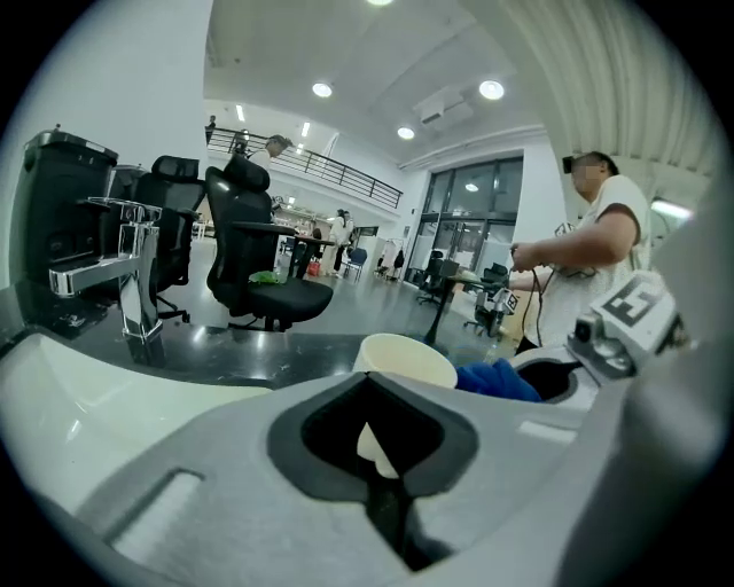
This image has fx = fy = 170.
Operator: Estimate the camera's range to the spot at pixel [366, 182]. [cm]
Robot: 558.9cm
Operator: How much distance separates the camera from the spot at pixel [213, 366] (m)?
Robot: 0.161m
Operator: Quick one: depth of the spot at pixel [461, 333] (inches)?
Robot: 94.2in
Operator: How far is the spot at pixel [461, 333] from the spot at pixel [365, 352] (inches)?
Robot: 108.6in
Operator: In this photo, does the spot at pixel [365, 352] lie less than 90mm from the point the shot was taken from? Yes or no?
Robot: no
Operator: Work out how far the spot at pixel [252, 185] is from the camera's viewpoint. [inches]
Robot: 32.3in
